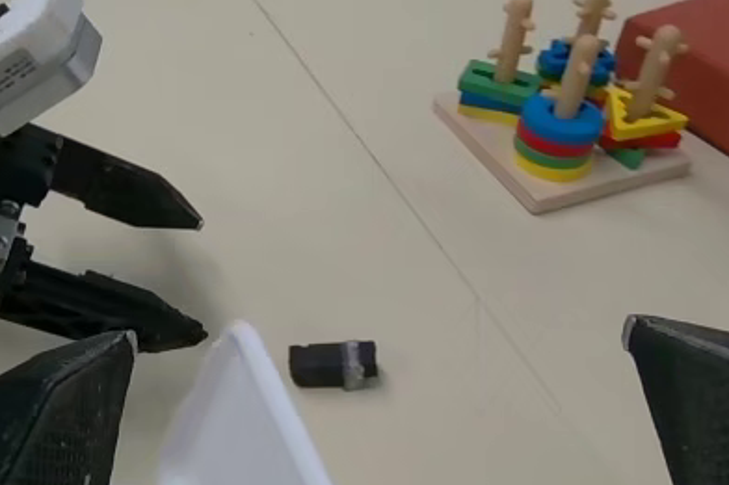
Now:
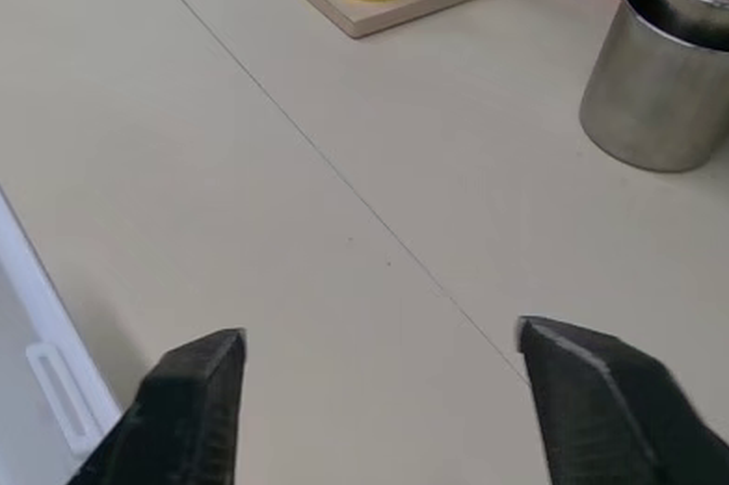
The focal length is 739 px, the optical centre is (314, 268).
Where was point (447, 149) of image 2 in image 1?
[622, 339]
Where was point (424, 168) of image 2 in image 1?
[601, 356]
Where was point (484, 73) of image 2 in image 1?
[659, 263]
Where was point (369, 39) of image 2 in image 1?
[548, 216]
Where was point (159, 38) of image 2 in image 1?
[354, 195]
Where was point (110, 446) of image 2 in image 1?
on the gripper
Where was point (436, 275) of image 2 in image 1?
[611, 471]
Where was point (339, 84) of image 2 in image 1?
[519, 260]
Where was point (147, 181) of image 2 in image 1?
[344, 338]
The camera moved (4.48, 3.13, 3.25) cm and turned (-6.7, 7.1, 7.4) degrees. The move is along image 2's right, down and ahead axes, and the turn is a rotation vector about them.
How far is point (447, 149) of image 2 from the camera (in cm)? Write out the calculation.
In image 1: (622, 339)
Lens distortion: small
Corrected for the turn = (622, 339) rotated by (6.7, -7.1, -7.4) degrees = (520, 219)
Disparity in x = 520 - 447 = 73 px
Pixels from centre = 520 - 314 = 206 px
Depth = (focal length × move right - pixels from centre × move ahead) / disparity = (739 × 4.48 - 206 × 3.25) / 73 = (3310.72 - 669.5) / 73 = 2641.22 / 73 = 36.2 cm
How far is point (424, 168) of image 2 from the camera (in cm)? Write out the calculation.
In image 1: (601, 356)
Lens distortion: small
Corrected for the turn = (601, 356) rotated by (6.7, -7.1, -7.4) degrees = (502, 237)
Disparity in x = 502 - 424 = 78 px
Pixels from centre = 502 - 314 = 188 px
Depth = (focal length × move right - pixels from centre × move ahead) / disparity = (739 × 4.48 - 188 × 3.25) / 78 = (3310.72 - 611) / 78 = 2699.72 / 78 = 34.6 cm
